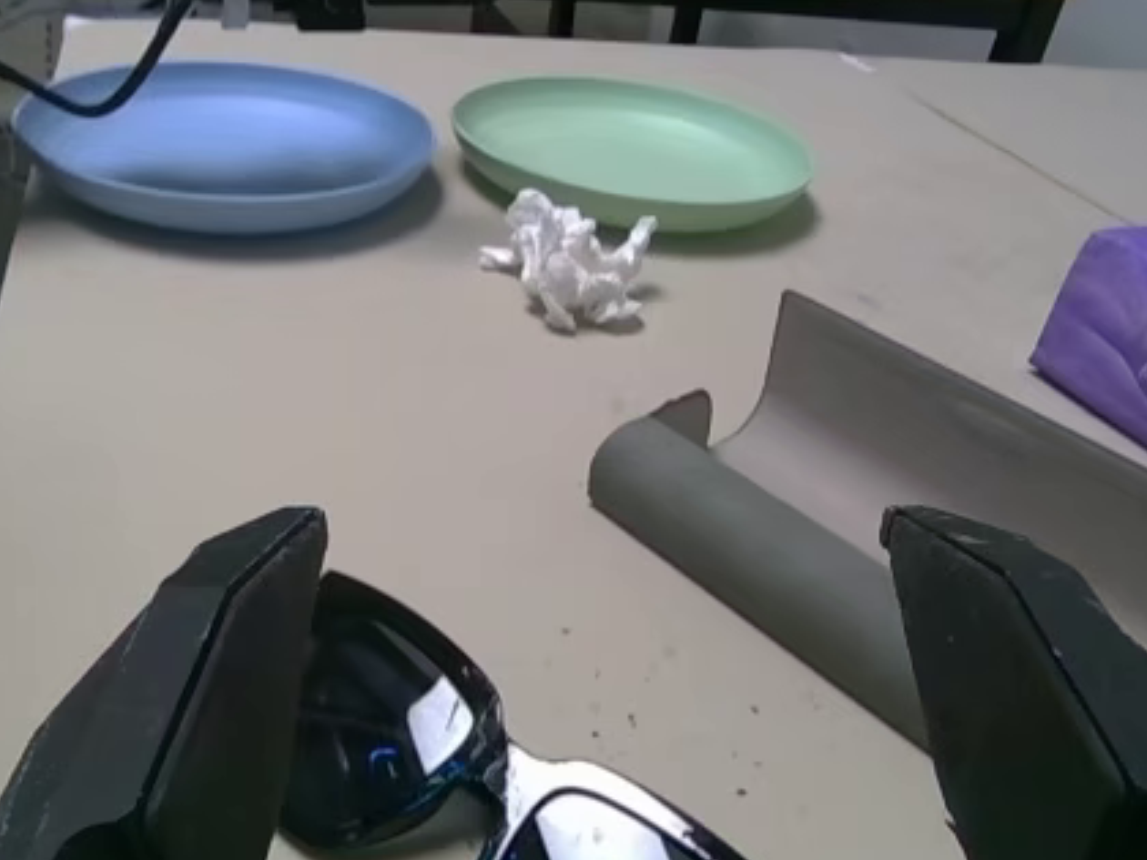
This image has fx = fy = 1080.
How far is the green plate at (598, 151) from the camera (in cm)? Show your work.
True size ≈ 17.8 cm
Opposite edges: (460, 137), (813, 174)
Size in the image = √((813 - 460)² + (174 - 137)²) = 355 px
Distance from the camera = focal length · true size / size in the image = 1080 · 17.8 / 355 = 54.2 cm
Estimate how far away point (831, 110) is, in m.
0.719
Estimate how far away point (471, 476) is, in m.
0.324
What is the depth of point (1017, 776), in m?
0.091
